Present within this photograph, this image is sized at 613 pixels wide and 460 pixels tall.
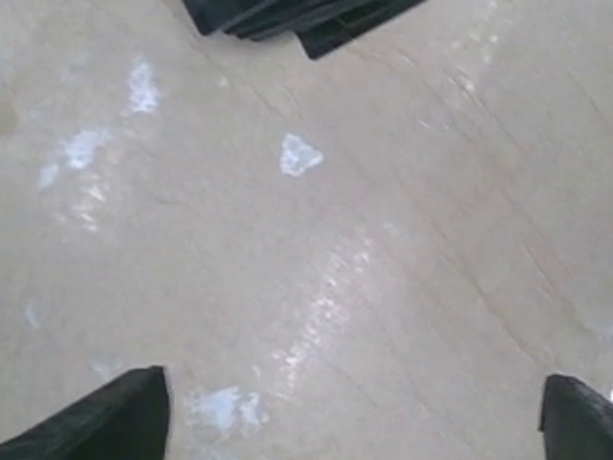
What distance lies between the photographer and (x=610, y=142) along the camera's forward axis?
31.1cm

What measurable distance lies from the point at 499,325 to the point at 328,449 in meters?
0.088

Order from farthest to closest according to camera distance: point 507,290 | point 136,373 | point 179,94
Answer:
point 179,94
point 507,290
point 136,373

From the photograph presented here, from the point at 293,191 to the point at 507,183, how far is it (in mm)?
85

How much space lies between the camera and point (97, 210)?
35.7 cm

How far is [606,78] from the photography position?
30.9 centimetres

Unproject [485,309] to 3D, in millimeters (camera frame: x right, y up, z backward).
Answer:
(72, -32, -326)

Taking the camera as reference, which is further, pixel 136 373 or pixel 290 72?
pixel 290 72

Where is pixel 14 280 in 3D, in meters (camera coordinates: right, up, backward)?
(-0.122, -0.022, -0.367)

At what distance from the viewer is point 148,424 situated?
135 millimetres

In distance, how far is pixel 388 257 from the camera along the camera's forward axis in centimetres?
33.3

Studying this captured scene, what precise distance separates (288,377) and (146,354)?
0.061m

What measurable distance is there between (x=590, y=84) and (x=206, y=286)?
0.173m

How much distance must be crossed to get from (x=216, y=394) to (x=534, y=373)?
13.2cm

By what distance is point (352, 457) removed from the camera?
13.47 inches

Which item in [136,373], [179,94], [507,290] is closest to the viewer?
[136,373]

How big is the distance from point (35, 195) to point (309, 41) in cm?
13.2

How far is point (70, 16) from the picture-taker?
0.353 metres

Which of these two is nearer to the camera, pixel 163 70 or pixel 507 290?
pixel 507 290

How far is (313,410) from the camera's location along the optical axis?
34.4 cm

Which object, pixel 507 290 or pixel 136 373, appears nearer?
pixel 136 373

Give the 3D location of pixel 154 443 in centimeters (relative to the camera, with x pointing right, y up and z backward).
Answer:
(-2.5, -3.5, -14.0)

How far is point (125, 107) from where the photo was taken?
13.82 inches
